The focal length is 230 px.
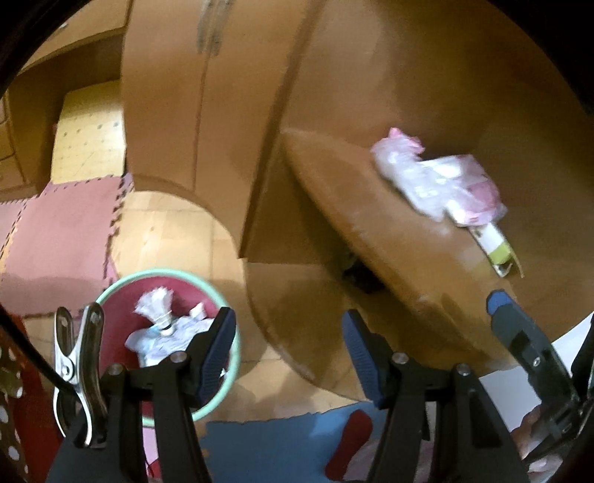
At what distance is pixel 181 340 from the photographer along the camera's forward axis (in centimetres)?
34.4

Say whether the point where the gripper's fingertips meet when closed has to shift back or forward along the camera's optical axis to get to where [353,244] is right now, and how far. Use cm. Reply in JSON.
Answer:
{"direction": "forward", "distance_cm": 7.9}

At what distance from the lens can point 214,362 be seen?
81mm

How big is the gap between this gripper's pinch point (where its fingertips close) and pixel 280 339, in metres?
0.367

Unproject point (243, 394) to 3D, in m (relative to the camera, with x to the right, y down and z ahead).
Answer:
(-0.108, 0.344, 0.469)

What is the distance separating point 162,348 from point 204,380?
0.341m

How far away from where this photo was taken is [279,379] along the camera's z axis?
1.700ft

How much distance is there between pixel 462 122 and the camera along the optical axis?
0.279 m

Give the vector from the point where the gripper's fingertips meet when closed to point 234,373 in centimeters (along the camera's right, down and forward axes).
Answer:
(-7.5, 13.3, 15.0)

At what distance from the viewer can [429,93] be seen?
0.240 metres

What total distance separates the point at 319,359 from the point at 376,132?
0.457 m

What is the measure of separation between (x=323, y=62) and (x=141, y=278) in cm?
42.0

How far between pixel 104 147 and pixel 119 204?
32.2 centimetres

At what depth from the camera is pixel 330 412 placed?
49.1 cm

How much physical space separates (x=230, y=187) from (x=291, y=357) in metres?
0.393

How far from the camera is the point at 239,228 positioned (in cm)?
49.6

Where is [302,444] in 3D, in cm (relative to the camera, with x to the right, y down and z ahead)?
(3.7, 47.8, 41.7)

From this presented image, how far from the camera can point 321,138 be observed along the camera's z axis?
301mm

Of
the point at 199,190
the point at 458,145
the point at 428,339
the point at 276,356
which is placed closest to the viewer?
the point at 458,145

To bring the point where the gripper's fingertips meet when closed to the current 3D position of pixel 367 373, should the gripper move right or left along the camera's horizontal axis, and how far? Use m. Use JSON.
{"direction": "right", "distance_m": 0.032}

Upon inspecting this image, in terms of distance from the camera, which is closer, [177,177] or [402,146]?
[402,146]

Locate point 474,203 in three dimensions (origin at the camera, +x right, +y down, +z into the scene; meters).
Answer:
(0.285, -0.076, 0.255)

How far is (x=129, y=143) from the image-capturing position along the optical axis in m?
0.543

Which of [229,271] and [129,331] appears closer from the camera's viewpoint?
[129,331]

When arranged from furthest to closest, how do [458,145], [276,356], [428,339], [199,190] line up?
[199,190], [276,356], [428,339], [458,145]

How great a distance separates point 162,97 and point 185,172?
0.799 ft

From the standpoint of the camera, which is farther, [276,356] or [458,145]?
[276,356]
